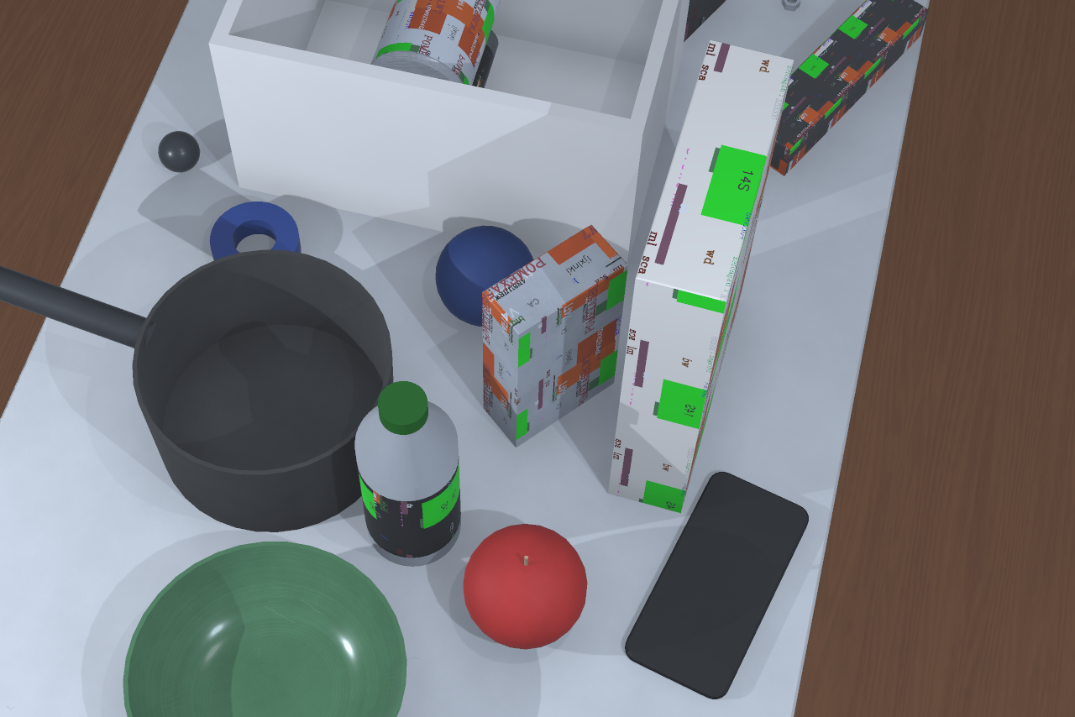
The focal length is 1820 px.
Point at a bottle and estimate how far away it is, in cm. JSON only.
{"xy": [409, 476], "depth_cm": 112.1}
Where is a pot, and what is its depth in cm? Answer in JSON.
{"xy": [247, 380], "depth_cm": 129.4}
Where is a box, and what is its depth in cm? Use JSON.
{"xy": [843, 73], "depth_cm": 140.3}
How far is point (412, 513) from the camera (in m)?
1.16
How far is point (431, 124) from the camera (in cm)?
125.1
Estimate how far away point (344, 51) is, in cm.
144.2
